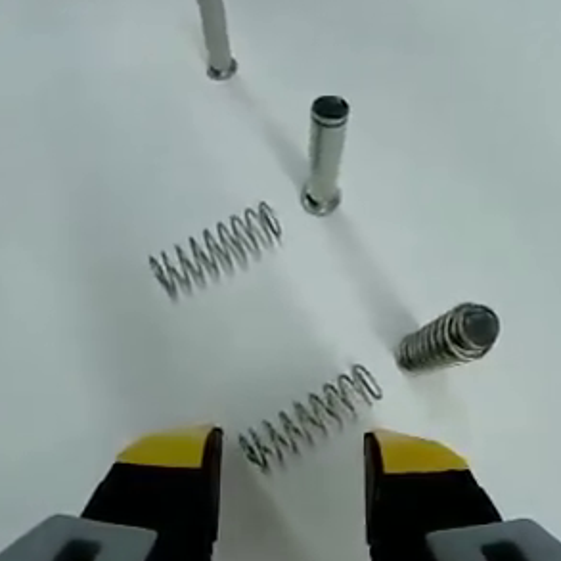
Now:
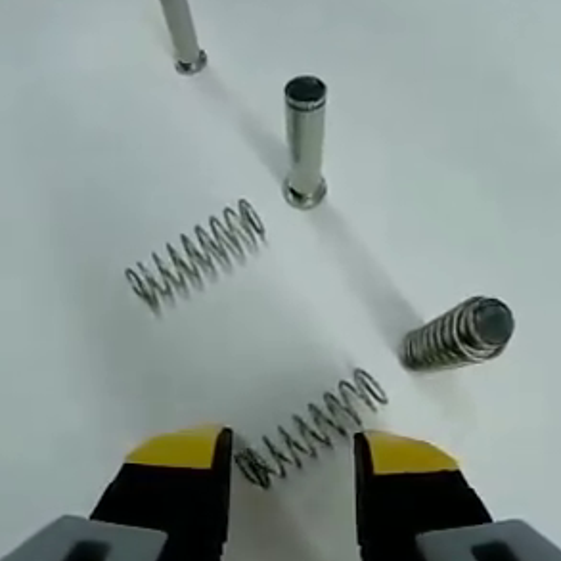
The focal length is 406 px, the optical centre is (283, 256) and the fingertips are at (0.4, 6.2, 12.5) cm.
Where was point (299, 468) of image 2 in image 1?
[295, 453]
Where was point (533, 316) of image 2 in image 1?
[523, 324]
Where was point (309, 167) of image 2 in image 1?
[326, 178]
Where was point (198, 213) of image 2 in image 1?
[219, 211]
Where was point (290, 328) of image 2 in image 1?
[296, 324]
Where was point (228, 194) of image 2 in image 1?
[250, 196]
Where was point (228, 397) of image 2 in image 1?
[233, 386]
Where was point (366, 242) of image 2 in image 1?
[374, 248]
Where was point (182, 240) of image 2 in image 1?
[204, 235]
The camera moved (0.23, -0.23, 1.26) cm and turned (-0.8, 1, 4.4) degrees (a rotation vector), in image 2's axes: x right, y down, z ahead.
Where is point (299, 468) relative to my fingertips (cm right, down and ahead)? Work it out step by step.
In image 1: (295, 453)
Lens distortion: too large to triangulate
Depth: about 12.3 cm
Right of the camera: about 0.5 cm
Down from the camera: about 7.1 cm
From the fingertips = (right, down, depth) - fingertips = (0.5, 7.1, 12.3) - (0.4, 6.2, 12.5) = (0.1, 0.9, -0.2) cm
If I closed now, would that point be between the fingertips? yes
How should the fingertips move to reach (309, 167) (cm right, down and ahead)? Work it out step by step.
In image 1: (326, 178)
Lens distortion: small
Without the rotation = (326, 178) rotated by (0.8, -1, -4.4) degrees = (313, 169)
Shift in x = 313 - 309 = 4 px, too small to triangulate
Depth: about 13.4 cm
Right of the camera = (x - centre x) * depth / focal length = (309 - 283) * 13.4 / 406 = 0.9 cm
Down from the camera = (y - centre y) * depth / focal length = (167 - 256) * 13.4 / 406 = -2.9 cm
From the fingertips = (right, down, depth) - fingertips = (0.9, -2.9, 13.4) - (0.4, 6.2, 12.5) = (0.5, -9.1, 0.9) cm
If I closed now, would that point be between the fingertips? no
